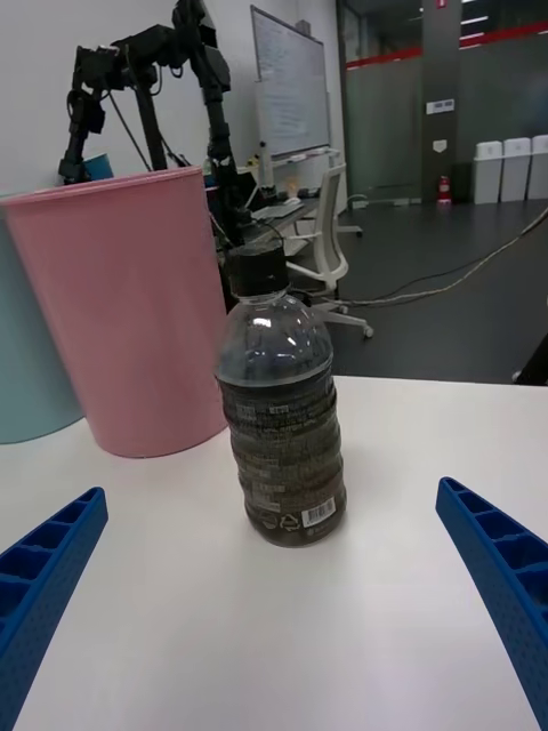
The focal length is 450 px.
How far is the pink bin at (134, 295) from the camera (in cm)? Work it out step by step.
True size: about 22.0 cm
Edges: (101, 182), (148, 456)
Apparent size = sqrt((148 - 101)^2 + (456 - 182)^2) = 278 px
Distance = focal length * true size / apparent size = 450 * 22.0 / 278 = 35.6 cm
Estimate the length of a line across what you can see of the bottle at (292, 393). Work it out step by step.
True size: about 6.4 cm
Edges: (223, 400), (335, 389)
Apparent size = sqrt((335 - 223)^2 + (400 - 389)^2) = 113 px
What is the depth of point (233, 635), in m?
0.236
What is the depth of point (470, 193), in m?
5.739
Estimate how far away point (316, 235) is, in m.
2.194
